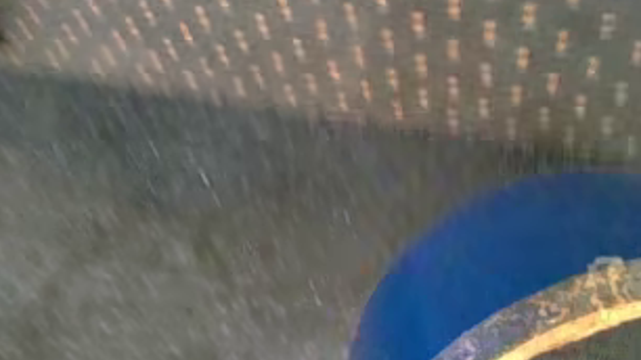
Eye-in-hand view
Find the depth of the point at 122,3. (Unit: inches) 11.6 in
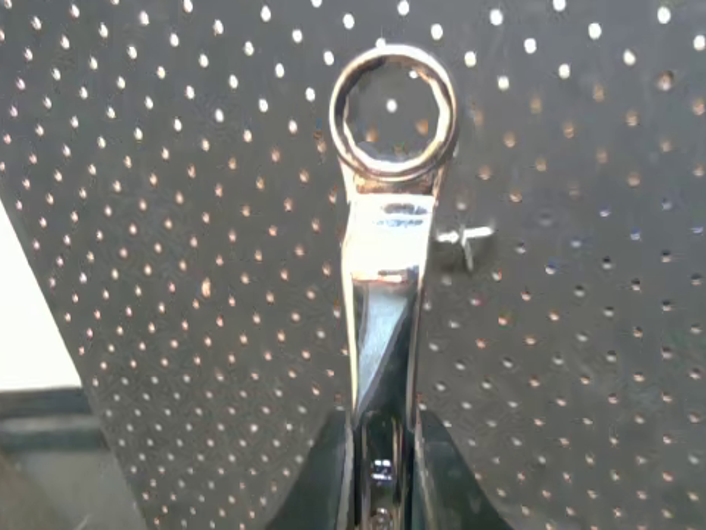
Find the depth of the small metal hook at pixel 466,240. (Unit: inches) 9.3 in
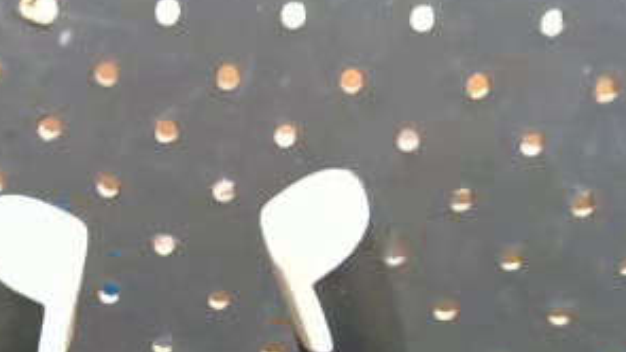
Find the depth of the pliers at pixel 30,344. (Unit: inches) 3.0 in
